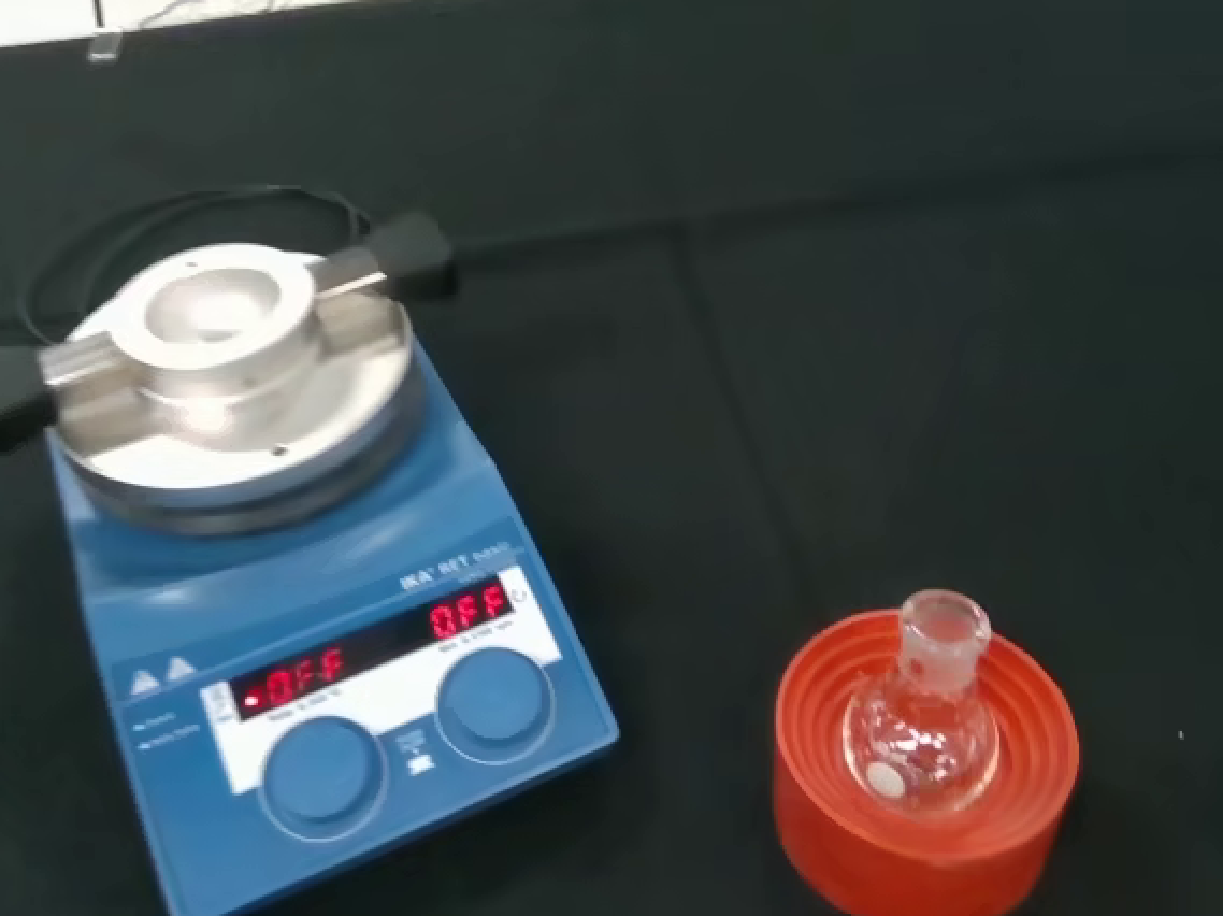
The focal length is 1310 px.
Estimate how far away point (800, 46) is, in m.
0.869
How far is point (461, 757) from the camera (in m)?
0.451
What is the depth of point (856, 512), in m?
0.562
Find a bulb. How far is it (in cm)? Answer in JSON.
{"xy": [923, 742], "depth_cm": 41.6}
